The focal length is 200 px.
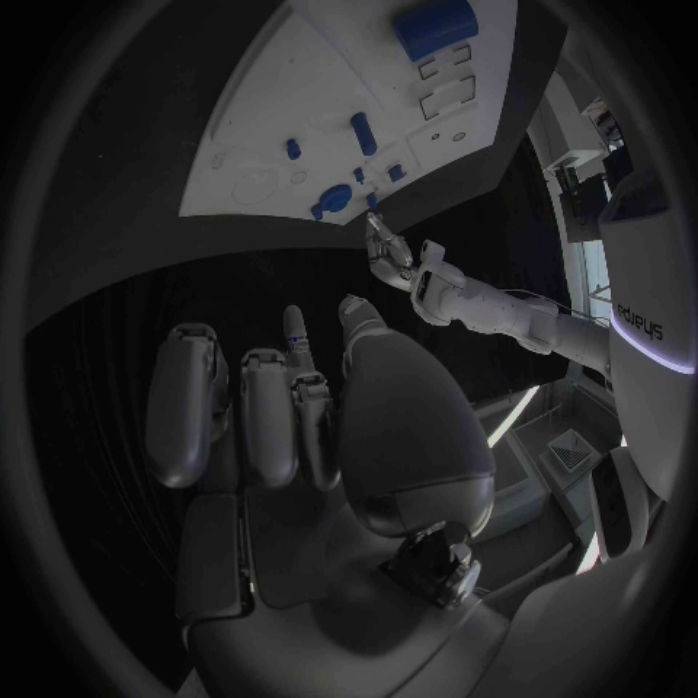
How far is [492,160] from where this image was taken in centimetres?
30.6

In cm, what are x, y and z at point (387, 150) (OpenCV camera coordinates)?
(6.3, -23.3, 22.8)

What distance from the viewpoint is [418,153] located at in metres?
0.247

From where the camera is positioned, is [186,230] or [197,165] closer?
[197,165]

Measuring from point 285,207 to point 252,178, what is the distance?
3.97 inches

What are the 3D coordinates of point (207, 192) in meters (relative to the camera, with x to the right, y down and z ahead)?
(-0.162, -0.147, 0.168)

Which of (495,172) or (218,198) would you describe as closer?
(218,198)

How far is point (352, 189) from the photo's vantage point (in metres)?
0.322

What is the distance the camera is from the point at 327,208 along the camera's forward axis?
32.3 cm

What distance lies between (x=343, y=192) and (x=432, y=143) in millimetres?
163

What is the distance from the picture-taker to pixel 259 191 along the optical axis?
0.220m

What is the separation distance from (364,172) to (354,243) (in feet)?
1.352

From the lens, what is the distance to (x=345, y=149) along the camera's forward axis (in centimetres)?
19.2

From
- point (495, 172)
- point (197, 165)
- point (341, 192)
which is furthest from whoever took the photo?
point (495, 172)

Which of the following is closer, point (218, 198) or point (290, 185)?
point (218, 198)

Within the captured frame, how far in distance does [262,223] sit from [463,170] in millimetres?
465

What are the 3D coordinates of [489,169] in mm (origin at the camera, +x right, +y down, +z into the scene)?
(385, -381, 351)

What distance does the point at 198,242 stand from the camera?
0.816 ft

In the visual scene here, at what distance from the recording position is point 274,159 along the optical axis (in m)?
0.178

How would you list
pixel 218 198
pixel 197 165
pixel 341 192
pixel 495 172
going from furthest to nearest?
pixel 495 172
pixel 341 192
pixel 218 198
pixel 197 165

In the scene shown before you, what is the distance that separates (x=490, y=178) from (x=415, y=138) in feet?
1.411

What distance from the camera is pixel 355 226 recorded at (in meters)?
0.525

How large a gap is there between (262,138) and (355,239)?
54.5 cm
